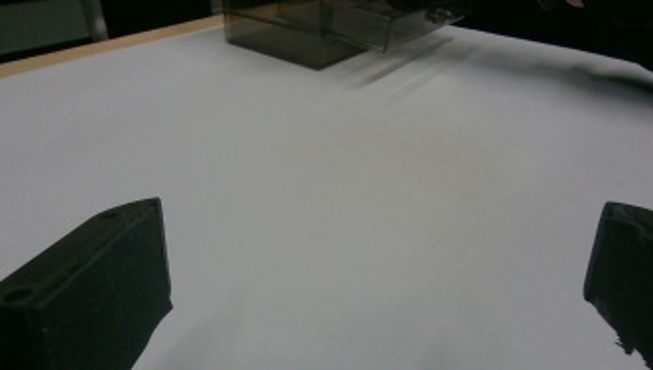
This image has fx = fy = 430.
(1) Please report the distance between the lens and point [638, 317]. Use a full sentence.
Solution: The depth of point [638, 317] is 3.0 inches.
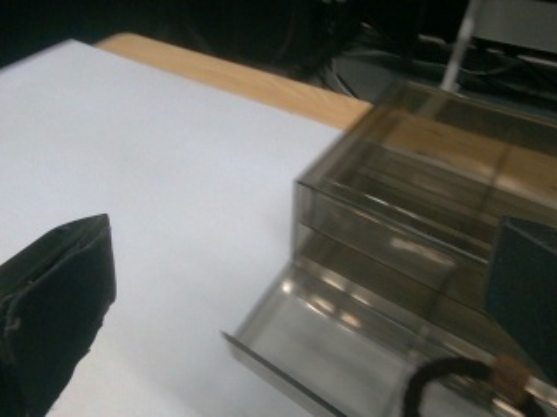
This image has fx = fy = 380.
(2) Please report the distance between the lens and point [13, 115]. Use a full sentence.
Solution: The depth of point [13, 115] is 16.6 inches.
